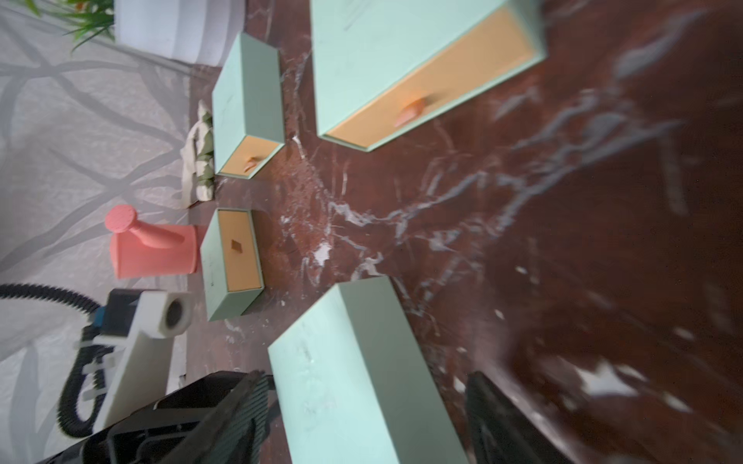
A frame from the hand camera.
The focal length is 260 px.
the drawer near 493,49 left/right of gripper: right
the mint-green drawer-style jewelry box near 362,405 in-plane fingertip correction: left 0.0 inches, down 0.8 inches
TCP vertical move in camera frame for the drawer near 493,49: up
the drawer near 493,49 approach depth from the fingertips: 1.5 inches
